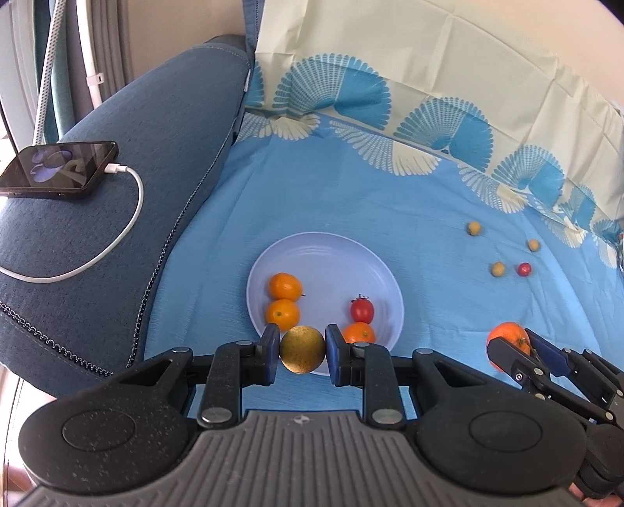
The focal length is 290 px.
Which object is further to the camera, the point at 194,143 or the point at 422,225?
the point at 422,225

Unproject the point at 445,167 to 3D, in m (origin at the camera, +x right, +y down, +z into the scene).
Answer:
(0.320, -0.211, 0.577)

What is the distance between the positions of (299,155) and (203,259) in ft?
0.931

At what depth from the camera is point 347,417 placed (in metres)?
0.060

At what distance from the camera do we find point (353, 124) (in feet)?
1.913

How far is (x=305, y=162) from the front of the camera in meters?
0.507

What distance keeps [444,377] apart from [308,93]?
0.593 m

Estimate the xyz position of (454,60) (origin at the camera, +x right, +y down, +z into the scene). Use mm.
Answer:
(325, -433, 451)

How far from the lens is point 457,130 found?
1.841ft

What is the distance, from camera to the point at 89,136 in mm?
238

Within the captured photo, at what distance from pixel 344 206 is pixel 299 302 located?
0.197 meters

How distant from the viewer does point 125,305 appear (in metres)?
0.239

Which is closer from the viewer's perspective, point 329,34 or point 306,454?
point 306,454

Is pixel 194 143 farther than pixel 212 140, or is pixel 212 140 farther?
pixel 212 140

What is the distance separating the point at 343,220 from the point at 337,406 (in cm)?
27.3

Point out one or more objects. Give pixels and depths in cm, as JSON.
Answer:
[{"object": "yellow-brown fruit", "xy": [302, 355], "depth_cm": 12.7}, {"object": "blue cloth", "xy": [351, 203], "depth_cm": 47.0}, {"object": "plate", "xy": [332, 250], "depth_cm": 39.2}]

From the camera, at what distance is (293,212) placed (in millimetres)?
433

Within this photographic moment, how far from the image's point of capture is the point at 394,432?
54 mm
